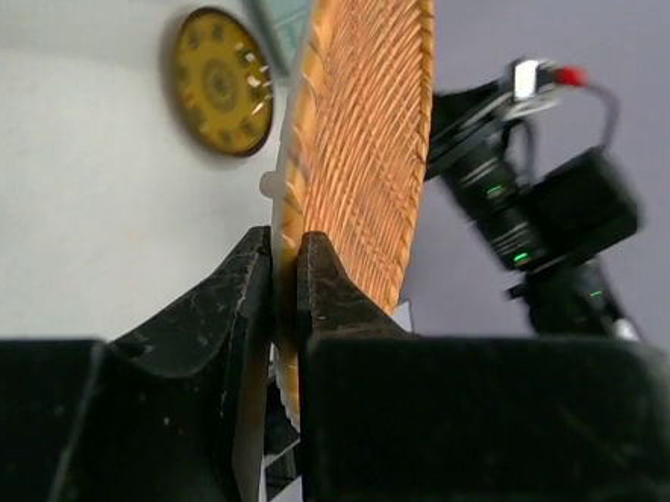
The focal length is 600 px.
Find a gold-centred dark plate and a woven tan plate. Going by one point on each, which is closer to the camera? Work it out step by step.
Gold-centred dark plate: at (222, 72), depth ≈ 60.0 cm
Woven tan plate: at (349, 173), depth ≈ 18.1 cm
Depths: 18.1 < 60.0
Answer: woven tan plate
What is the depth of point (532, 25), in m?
0.807
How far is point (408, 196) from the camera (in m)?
0.233
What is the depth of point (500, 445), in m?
0.031
